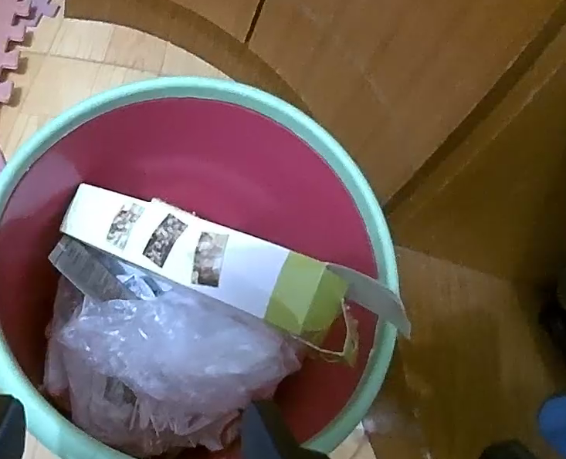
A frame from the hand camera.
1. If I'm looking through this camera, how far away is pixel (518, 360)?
18.9in
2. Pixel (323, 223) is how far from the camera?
13.4in
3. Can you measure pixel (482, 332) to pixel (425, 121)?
9.1in
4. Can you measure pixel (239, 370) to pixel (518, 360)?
15.0in
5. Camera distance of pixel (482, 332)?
18.7in
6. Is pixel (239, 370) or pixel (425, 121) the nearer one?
pixel (239, 370)
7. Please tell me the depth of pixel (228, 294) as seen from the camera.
9.8in
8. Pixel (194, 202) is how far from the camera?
15.2in
